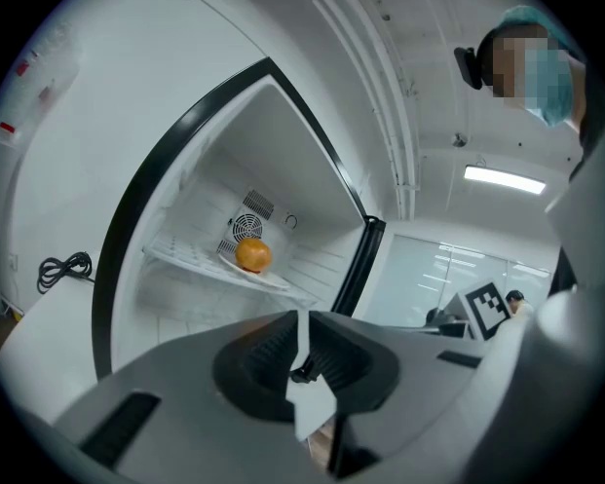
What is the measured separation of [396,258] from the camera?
91.74 inches

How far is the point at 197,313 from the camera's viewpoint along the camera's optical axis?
30.0 centimetres

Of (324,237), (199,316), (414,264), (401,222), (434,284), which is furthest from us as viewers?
(401,222)

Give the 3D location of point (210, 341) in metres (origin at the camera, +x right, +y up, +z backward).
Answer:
(-0.043, -0.047, -0.055)

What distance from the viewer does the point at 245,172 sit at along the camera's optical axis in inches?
12.95

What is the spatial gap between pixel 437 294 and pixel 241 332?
111.63 inches

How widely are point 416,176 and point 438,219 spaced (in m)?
0.971

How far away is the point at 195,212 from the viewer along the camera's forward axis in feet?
0.893

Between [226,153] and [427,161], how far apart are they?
9.673ft

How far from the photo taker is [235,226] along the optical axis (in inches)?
13.33

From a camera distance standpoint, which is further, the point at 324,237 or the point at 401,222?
the point at 401,222

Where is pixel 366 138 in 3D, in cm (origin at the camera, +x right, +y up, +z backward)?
(75.5, 122.2, -143.4)

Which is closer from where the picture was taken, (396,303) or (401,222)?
(396,303)

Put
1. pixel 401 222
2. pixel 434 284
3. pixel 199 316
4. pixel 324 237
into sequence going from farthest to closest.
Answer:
pixel 401 222 > pixel 434 284 > pixel 324 237 > pixel 199 316

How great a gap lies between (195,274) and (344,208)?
385 millimetres

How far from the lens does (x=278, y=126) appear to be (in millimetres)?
186

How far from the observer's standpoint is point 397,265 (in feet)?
7.468

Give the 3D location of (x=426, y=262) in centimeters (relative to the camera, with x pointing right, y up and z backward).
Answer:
(207.5, -35.1, -202.0)

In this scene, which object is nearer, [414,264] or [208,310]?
[208,310]

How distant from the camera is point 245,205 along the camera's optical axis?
1.156ft

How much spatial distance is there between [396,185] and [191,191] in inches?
104.08

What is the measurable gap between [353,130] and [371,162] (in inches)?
22.05

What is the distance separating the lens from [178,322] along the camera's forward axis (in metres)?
0.234
